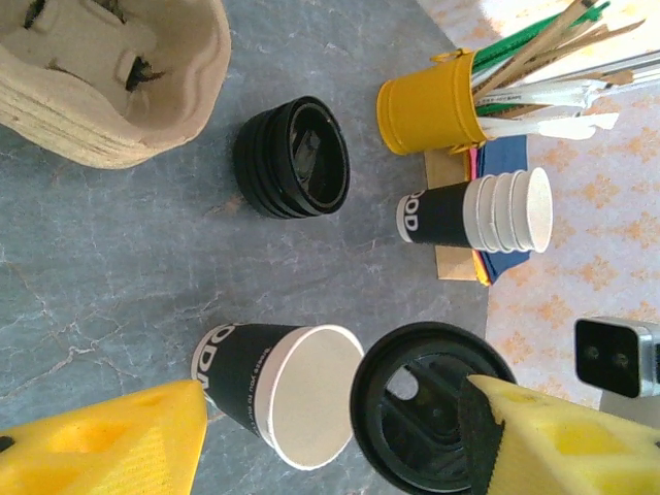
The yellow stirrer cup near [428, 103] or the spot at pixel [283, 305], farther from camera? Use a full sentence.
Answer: Checking the yellow stirrer cup near [428, 103] against the spot at pixel [283, 305], the farther from the camera turns out to be the yellow stirrer cup near [428, 103].
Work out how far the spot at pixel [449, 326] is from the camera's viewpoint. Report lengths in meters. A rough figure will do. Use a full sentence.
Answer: The distance from the camera to the spot at pixel [449, 326] is 0.21 meters.
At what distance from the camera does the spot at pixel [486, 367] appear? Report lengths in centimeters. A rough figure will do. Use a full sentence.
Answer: The spot at pixel [486, 367] lies at roughly 20 centimeters from the camera.
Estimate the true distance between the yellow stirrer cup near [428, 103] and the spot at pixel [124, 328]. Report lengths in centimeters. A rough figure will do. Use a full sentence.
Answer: From the yellow stirrer cup near [428, 103] to the spot at pixel [124, 328] it is 36 centimeters.
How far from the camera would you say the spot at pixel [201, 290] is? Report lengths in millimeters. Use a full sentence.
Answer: The spot at pixel [201, 290] sits 311 millimeters from the camera.
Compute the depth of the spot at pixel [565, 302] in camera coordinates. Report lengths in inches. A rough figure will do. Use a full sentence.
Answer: Measured from the camera, the spot at pixel [565, 302] is 27 inches away.
